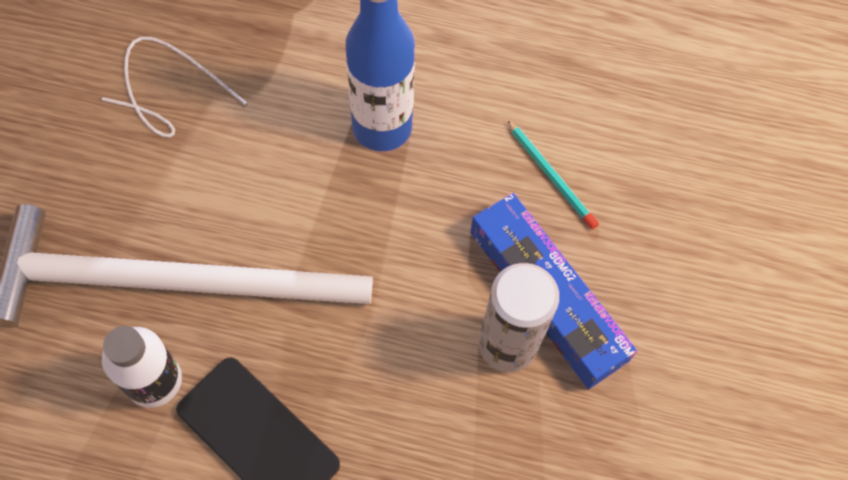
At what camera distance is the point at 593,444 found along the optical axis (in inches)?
32.84

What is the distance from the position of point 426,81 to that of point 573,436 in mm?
383

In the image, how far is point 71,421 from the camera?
2.725 ft

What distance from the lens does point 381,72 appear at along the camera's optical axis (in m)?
0.818

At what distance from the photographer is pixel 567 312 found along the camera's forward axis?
84.3 centimetres

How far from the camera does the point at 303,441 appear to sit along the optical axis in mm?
821

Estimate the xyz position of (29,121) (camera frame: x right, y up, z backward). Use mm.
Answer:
(-388, 117, -948)

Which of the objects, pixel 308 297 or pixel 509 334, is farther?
pixel 308 297

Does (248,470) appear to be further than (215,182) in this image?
No

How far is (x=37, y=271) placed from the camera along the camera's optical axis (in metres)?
0.861

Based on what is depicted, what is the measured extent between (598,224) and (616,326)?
0.116m

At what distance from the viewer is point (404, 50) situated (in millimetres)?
814

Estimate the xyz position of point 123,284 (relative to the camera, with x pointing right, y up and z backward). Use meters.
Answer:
(-0.270, -0.040, -0.865)

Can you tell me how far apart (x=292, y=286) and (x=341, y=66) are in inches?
9.96

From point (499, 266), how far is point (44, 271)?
410mm

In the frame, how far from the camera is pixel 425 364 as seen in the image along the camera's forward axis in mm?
859

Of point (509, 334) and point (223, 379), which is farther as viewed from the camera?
point (223, 379)
